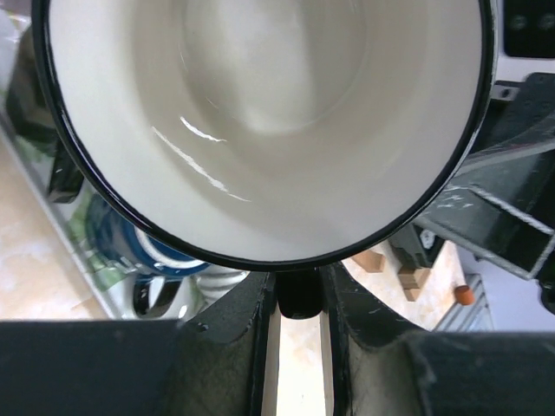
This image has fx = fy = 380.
Prompt: Please identify which of the spot at x=231, y=177 and the spot at x=455, y=97 is nearest the camera.
a. the spot at x=231, y=177
b. the spot at x=455, y=97
Response: b.

Prompt: Which is closer to where the photo was taken from, the spot at x=341, y=359 or the spot at x=261, y=85?
a. the spot at x=261, y=85
b. the spot at x=341, y=359
Response: b.

Prompt: Is the spot at x=222, y=212 out past 20 centimeters from the camera?
a. Yes
b. No
Response: b.

Prompt: Along the viewing direction, how far away is the spot at x=493, y=287?
a. 124.0 centimeters
b. 79.3 centimeters
Response: b.

